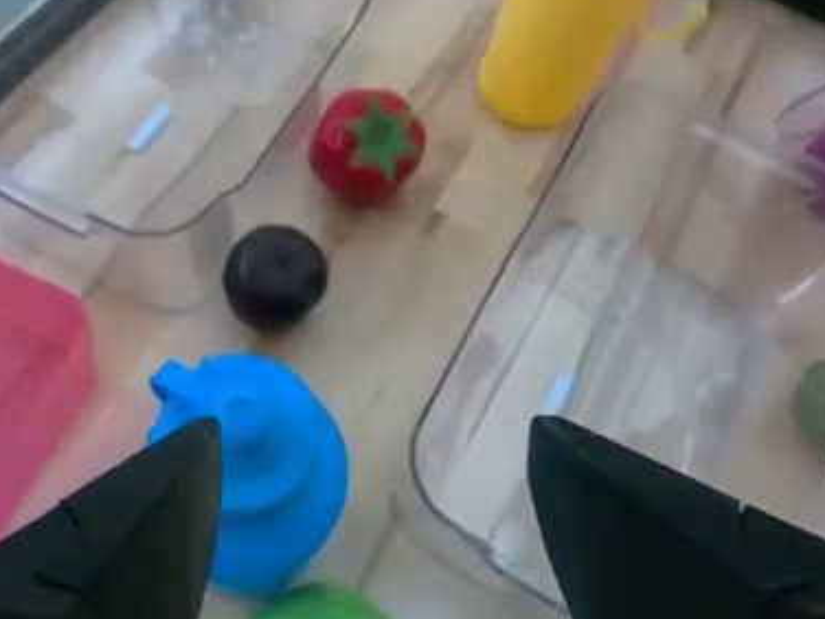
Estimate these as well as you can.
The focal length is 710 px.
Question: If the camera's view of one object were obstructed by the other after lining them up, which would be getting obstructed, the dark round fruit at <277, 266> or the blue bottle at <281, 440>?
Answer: The dark round fruit

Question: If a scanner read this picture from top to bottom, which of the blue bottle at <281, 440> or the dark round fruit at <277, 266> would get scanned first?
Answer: The dark round fruit

